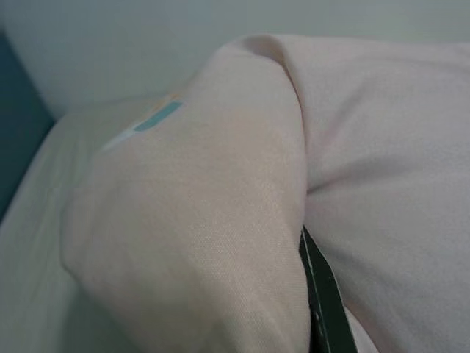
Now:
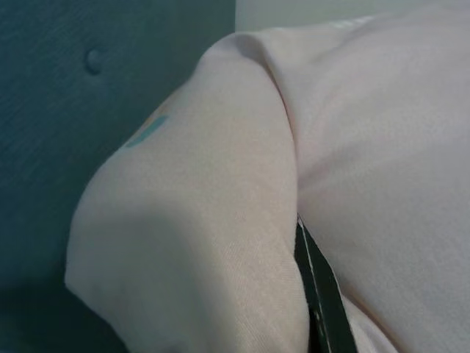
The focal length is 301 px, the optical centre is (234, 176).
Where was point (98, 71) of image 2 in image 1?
out of view
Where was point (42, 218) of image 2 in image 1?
out of view
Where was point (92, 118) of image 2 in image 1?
out of view
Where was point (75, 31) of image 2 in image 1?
out of view
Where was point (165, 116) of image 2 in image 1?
moved
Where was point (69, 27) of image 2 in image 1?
out of view
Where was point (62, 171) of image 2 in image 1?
out of view
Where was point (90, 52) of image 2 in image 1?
out of view
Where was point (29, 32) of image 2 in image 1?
out of view
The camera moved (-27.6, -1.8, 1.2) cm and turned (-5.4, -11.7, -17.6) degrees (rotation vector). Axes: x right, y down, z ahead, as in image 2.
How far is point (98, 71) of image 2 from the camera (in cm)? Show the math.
Same point in image 1: out of view, so can't triangulate
Depth ≈ 29.8 cm
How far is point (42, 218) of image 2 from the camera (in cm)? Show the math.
Same point in image 1: out of view, so can't triangulate
Depth ≈ 26.6 cm
